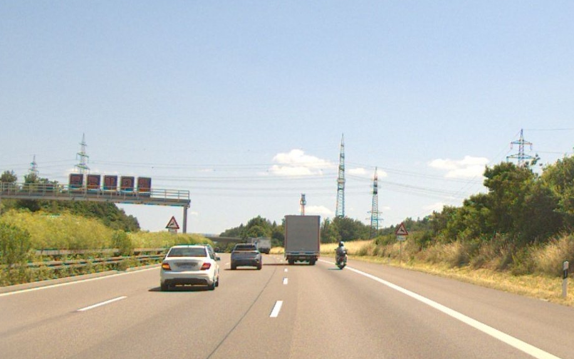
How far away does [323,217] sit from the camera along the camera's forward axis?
7271cm

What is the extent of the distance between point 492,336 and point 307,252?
55951 millimetres

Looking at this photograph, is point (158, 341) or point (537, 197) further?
point (537, 197)

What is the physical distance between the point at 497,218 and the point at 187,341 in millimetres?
49129

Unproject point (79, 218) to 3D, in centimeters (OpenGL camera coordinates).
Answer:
(-955, -172, -4747)

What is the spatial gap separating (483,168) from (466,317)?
1678 inches

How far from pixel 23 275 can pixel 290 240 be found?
126ft

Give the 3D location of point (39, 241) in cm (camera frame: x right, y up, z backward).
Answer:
(-937, -226, -3903)

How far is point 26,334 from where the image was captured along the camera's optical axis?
17663 millimetres

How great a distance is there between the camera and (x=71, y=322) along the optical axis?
2028 cm

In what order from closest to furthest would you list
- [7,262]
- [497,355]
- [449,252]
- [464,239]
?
[497,355] → [7,262] → [449,252] → [464,239]

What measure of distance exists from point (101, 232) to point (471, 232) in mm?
27900

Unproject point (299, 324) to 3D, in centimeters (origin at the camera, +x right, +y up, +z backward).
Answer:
(23, -263, -1910)

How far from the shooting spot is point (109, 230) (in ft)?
172

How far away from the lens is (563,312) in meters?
22.9

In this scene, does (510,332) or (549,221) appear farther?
(549,221)

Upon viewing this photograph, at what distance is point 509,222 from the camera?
2409 inches

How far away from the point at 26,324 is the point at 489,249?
41.2 m

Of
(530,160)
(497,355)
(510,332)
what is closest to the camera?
(497,355)

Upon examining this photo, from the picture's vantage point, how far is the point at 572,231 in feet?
148

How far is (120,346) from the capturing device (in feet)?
50.2

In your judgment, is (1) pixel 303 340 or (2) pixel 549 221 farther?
(2) pixel 549 221

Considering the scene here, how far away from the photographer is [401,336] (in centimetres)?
1693
